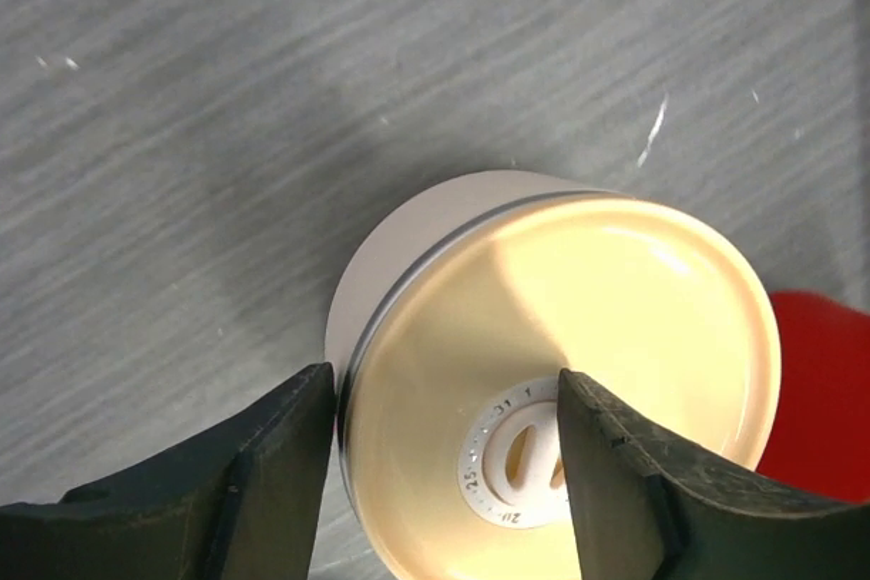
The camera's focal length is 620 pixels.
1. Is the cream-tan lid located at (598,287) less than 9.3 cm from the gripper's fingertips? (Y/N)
Y.
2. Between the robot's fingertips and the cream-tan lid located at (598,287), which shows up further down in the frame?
The robot's fingertips.
